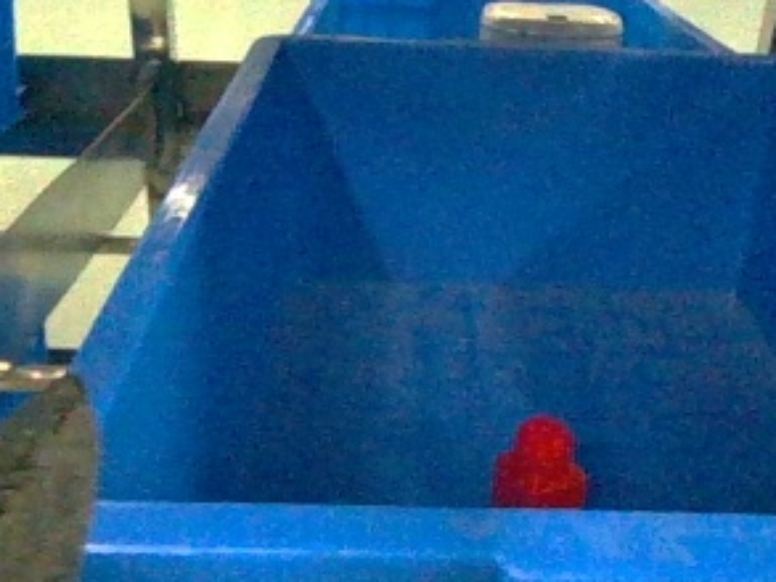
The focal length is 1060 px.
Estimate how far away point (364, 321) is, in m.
0.680
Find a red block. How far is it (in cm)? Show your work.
Pixel: (544, 461)
Edges: (496, 462), (578, 462)
Apparent size = 578 - 496 = 82 px
Actual size: about 3.7 cm
Distance from the camera = focal length * actual size / apparent size = 1060 * 3.7 / 82 = 47.8 cm
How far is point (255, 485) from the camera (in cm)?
52.4
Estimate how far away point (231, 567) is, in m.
0.235
